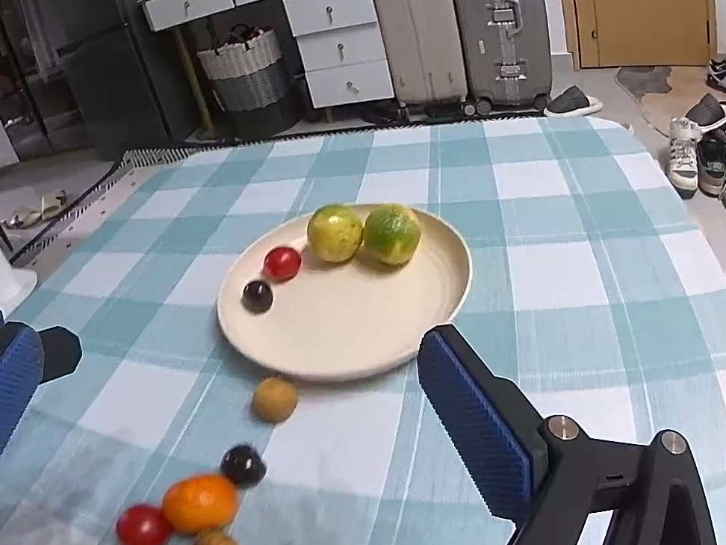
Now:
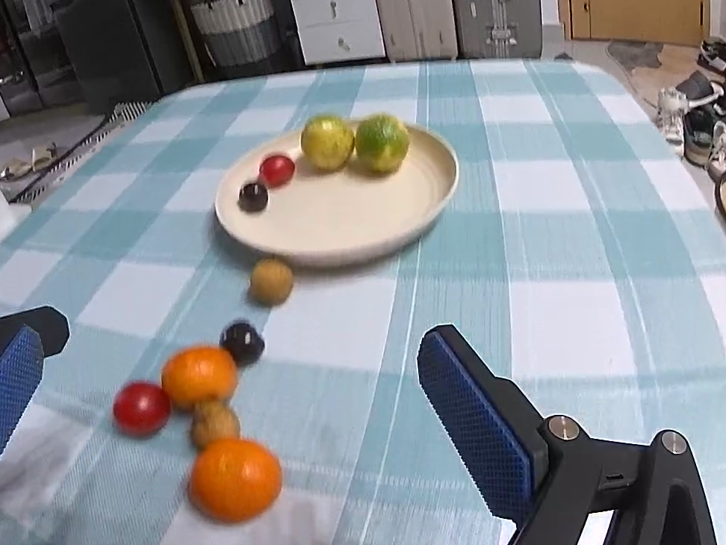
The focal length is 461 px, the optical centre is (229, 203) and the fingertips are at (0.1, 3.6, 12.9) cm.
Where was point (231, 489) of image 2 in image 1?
out of view
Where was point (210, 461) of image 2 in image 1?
out of view
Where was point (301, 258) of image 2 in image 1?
[305, 376]
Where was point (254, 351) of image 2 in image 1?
[255, 476]
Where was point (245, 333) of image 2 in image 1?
[246, 459]
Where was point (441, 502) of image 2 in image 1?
out of view
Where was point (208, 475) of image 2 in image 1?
out of view
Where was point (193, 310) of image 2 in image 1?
[196, 422]
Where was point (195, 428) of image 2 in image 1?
out of view
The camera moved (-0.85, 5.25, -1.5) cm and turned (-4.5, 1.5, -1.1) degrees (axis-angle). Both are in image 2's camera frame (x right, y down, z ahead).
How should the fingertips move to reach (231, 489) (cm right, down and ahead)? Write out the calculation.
Match in image 1: out of view, so can't triangulate
Depth ≈ 17.4 cm
Right of the camera ≈ 0.1 cm
Down from the camera ≈ 12.5 cm
Offset = (right, down, depth) - fingertips = (0.1, 12.5, 17.4) - (0.1, 3.6, 12.9) = (0.0, 8.9, 4.5) cm
Would the fingertips close on that exact spot? no
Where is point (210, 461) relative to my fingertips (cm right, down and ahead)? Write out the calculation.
Match in image 1: out of view, so can't triangulate
Depth ≈ 18.4 cm
Right of the camera ≈ -0.9 cm
Down from the camera ≈ 11.6 cm
Offset = (right, down, depth) - fingertips = (-0.9, 11.6, 18.4) - (0.1, 3.6, 12.9) = (-1.0, 8.0, 5.5) cm
Would the fingertips close on that exact spot? no
